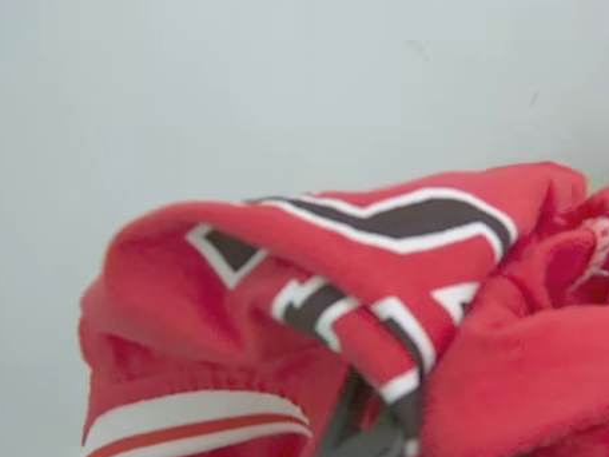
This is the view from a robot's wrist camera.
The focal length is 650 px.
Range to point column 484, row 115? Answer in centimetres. 73.8 cm
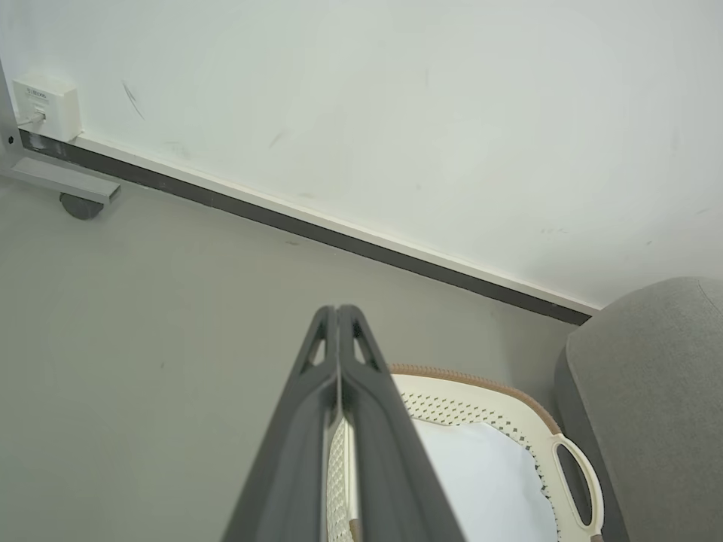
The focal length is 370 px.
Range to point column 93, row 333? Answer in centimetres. 49.7 cm
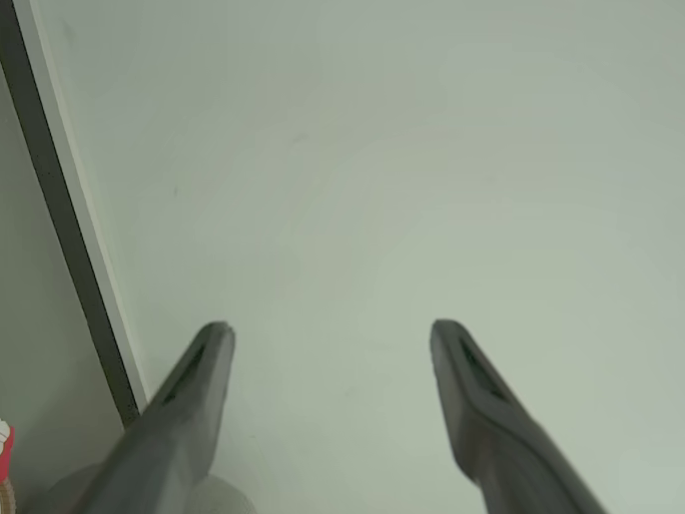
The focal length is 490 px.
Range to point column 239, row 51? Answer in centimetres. 59.3 cm
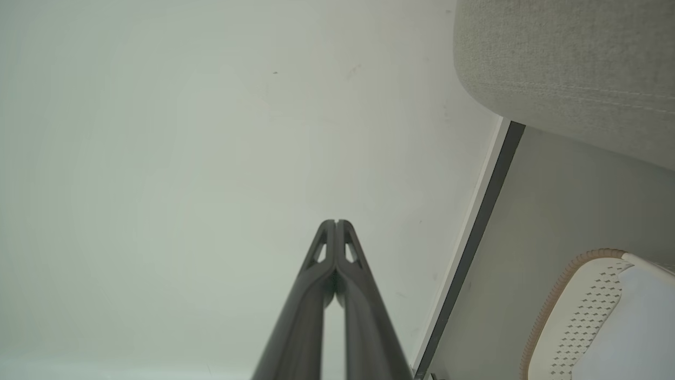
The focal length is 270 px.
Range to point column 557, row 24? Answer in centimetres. 18.6 cm
